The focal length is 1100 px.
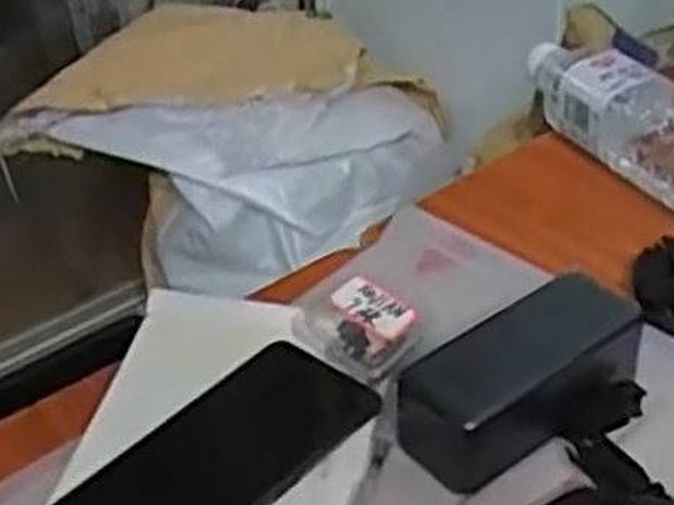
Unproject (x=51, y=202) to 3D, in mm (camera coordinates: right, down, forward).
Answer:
(-349, -61, 1353)

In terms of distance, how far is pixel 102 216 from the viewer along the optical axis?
1.34 m

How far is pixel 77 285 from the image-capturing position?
1448 millimetres

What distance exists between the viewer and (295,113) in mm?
1180

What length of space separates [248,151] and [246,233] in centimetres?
9.6

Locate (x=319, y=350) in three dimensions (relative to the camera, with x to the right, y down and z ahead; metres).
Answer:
(-0.010, 0.053, 0.601)

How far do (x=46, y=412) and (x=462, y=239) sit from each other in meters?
0.26

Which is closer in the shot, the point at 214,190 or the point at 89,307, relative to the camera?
the point at 214,190

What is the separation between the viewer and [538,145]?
73.5 cm

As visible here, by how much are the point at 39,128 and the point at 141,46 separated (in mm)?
141

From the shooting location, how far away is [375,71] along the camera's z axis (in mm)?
1217

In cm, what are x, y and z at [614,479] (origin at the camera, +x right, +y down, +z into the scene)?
(13.0, 10.7, 51.6)

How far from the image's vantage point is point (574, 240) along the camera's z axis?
27.99 inches

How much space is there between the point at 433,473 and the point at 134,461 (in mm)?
148

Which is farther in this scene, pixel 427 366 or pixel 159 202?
pixel 159 202

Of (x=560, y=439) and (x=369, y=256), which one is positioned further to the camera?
(x=369, y=256)

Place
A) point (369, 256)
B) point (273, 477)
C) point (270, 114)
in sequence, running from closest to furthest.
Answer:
point (273, 477)
point (369, 256)
point (270, 114)

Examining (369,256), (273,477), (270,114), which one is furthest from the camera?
(270,114)

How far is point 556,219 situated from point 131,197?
2.291 feet

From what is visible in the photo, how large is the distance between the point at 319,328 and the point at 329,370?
3.1 cm

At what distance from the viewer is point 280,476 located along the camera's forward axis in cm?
53.3

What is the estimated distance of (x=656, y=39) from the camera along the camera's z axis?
1.01 metres

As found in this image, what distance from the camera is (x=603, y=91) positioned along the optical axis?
0.72 metres
